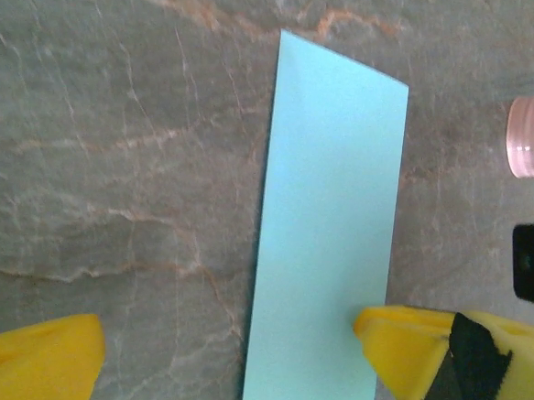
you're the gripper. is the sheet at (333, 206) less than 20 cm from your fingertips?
yes
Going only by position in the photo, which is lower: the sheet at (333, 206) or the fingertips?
the fingertips
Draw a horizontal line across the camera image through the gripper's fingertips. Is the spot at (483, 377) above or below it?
below
